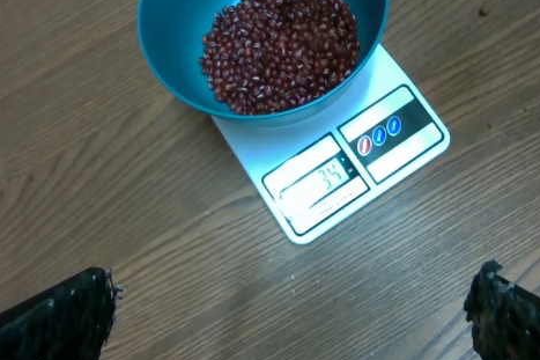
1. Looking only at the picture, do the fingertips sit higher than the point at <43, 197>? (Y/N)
N
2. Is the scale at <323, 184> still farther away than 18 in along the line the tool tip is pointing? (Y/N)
N
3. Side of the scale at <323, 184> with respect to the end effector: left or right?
right
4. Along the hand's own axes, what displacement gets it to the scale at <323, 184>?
right: 0.8 in, down: 3.0 in, forward: 7.3 in
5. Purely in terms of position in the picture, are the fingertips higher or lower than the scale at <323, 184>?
lower
